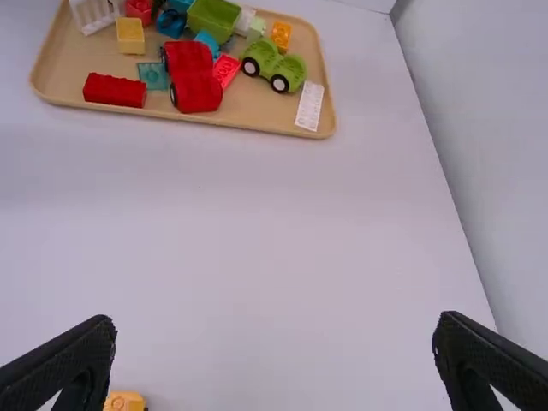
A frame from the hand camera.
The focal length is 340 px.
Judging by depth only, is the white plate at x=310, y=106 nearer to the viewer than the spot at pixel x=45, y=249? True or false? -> false
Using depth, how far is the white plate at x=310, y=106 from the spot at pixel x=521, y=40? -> 11.2 inches
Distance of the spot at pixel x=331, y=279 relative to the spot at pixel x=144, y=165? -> 9.6 inches
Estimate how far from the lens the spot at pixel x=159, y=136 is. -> 15.7 inches
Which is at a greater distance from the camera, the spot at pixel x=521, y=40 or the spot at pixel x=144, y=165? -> the spot at pixel x=521, y=40
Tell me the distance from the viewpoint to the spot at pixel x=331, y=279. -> 14.4 inches
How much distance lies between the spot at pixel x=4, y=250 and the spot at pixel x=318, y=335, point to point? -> 11.8 inches
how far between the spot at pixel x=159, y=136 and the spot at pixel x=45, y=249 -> 6.7 inches
